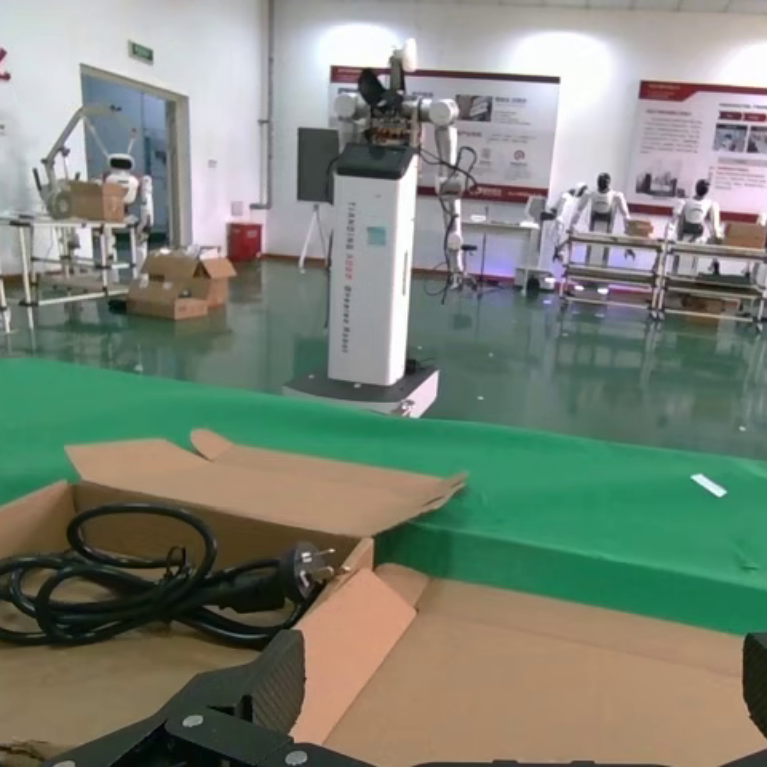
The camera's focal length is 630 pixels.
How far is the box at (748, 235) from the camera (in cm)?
554.7
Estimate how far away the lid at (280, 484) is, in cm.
55.5
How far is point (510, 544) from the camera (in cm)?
51.3
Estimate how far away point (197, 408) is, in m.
0.802
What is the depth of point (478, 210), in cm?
655.2
